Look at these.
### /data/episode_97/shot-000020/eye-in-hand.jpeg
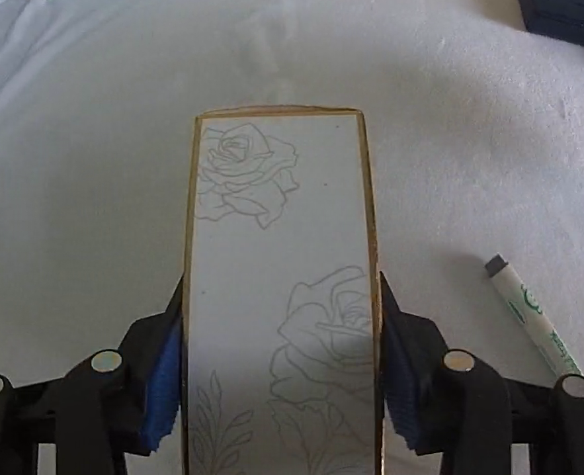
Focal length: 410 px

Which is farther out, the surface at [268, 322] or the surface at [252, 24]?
the surface at [252, 24]
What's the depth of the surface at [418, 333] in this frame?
9.0 centimeters
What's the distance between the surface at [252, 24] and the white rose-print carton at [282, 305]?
22.2 centimeters
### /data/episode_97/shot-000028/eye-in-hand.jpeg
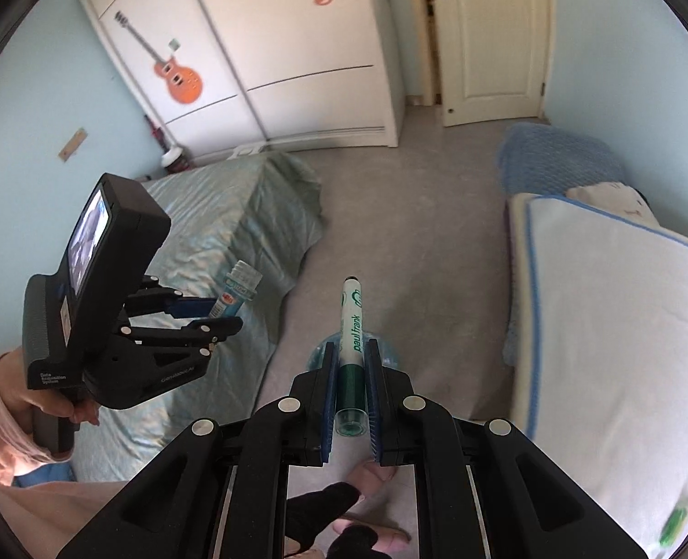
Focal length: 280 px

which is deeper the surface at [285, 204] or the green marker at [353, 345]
the surface at [285, 204]
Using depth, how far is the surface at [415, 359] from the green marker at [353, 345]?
83.1 centimeters
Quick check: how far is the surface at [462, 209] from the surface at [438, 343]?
60.7 centimeters
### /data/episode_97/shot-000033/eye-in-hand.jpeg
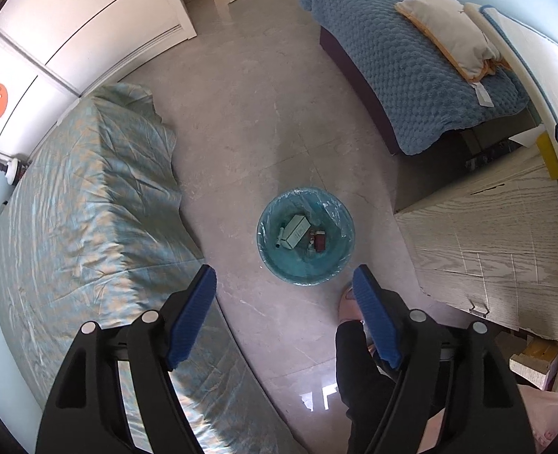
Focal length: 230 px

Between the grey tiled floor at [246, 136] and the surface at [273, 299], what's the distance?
62.1 centimeters
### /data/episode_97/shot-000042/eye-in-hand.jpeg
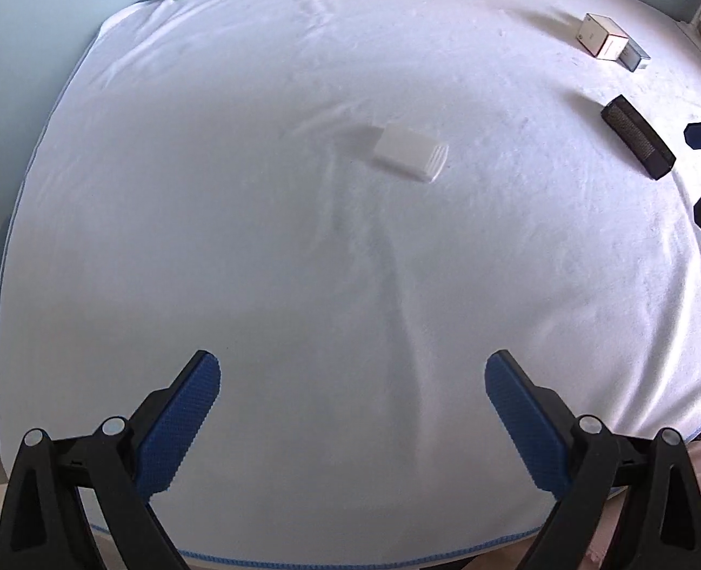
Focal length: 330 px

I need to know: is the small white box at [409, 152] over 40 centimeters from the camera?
no
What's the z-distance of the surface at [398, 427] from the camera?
16.3 centimeters
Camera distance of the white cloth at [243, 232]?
19.6 centimeters
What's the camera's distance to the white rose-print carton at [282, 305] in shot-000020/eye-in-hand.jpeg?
9.7 centimeters
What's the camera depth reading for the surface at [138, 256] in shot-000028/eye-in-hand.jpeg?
9.5 centimeters
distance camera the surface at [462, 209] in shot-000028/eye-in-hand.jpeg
113.0 centimeters
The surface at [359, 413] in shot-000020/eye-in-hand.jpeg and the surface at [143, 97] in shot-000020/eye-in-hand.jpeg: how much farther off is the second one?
15.1 centimeters
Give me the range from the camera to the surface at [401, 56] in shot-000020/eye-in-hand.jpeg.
22.6 centimeters
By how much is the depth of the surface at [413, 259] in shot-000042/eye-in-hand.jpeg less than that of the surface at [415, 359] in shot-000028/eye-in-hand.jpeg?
70.0 centimeters
